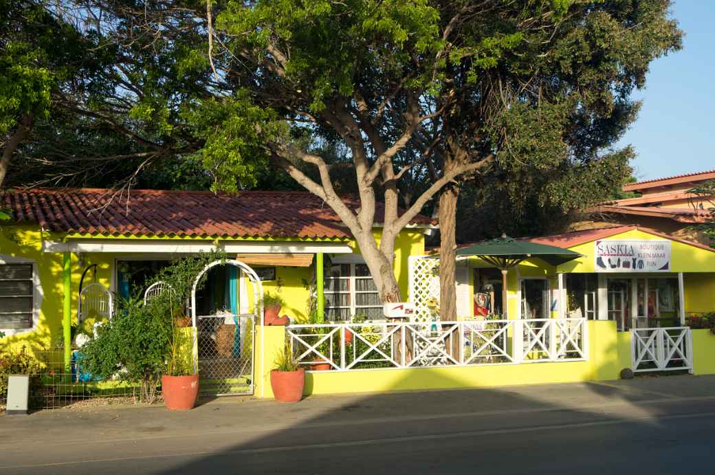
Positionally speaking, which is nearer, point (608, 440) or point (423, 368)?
point (608, 440)

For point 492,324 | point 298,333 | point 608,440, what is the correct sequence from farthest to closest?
point 492,324, point 298,333, point 608,440

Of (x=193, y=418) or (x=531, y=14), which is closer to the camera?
(x=193, y=418)

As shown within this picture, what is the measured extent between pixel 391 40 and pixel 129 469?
828cm

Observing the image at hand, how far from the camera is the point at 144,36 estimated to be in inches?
512

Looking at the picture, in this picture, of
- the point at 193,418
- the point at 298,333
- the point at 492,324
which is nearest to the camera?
the point at 193,418

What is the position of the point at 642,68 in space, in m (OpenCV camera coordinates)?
(5.77, -3.43, 14.70)

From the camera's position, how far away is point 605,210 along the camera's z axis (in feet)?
71.8

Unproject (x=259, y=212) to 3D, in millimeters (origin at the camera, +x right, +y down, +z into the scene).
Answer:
(-2277, -575, 16859)

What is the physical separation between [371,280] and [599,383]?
5.74m

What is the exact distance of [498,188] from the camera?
17.1 meters

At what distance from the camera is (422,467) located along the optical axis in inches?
308

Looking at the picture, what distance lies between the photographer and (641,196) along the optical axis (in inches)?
1006

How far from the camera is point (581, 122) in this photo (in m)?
15.6

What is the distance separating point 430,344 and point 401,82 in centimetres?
496

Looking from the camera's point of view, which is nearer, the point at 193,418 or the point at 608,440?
the point at 608,440

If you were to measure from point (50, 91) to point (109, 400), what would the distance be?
5.24 m

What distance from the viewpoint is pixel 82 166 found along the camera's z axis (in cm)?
1666

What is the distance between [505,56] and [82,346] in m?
9.41

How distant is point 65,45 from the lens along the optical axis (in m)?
12.5

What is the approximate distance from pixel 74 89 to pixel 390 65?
584 centimetres

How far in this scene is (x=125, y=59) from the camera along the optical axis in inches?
531

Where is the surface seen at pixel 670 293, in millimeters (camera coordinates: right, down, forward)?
(8015, 1443, 18562)
